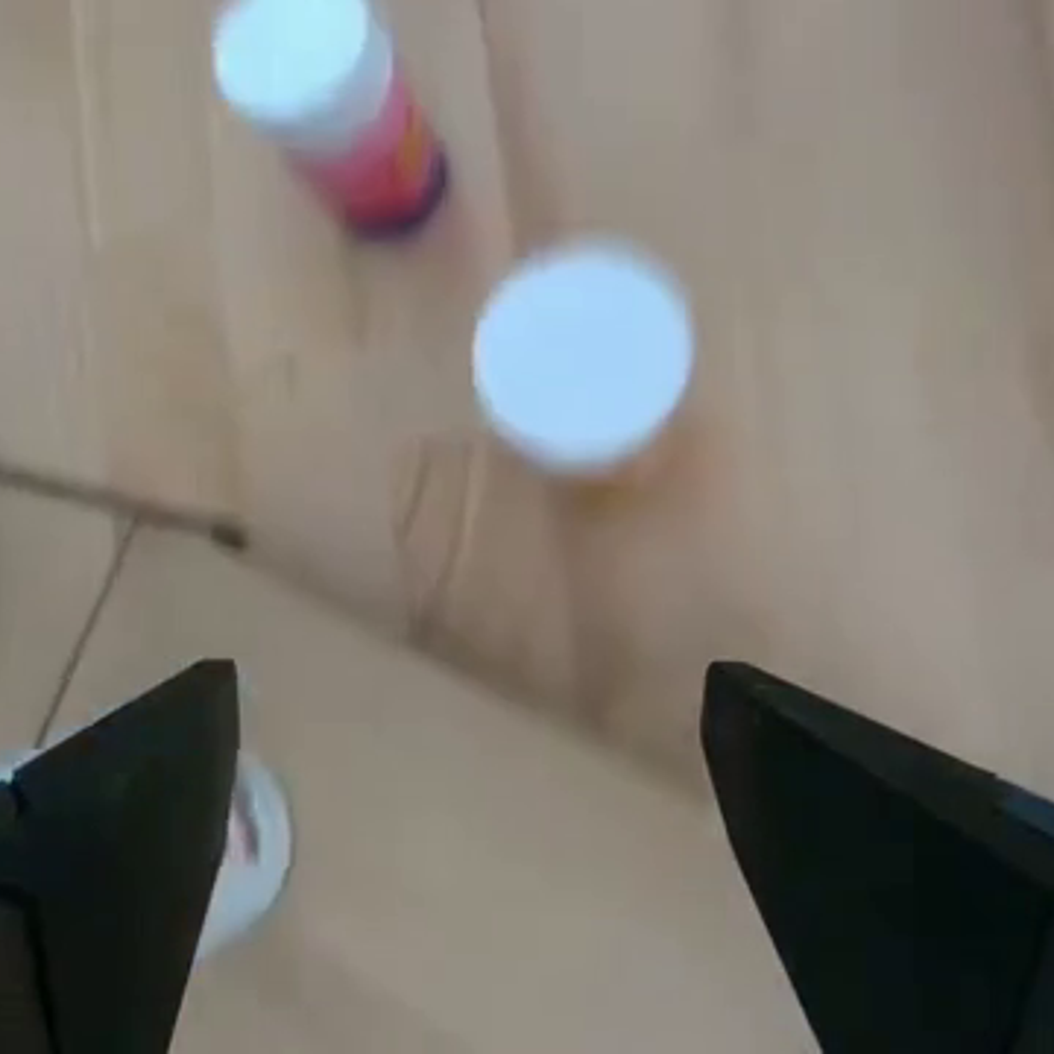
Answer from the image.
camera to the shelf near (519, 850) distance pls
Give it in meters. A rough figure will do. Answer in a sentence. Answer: The shelf sits 0.21 meters from the camera.
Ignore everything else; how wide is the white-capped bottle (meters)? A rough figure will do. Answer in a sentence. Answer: Width-wise, the white-capped bottle comes in at 0.04 meters.
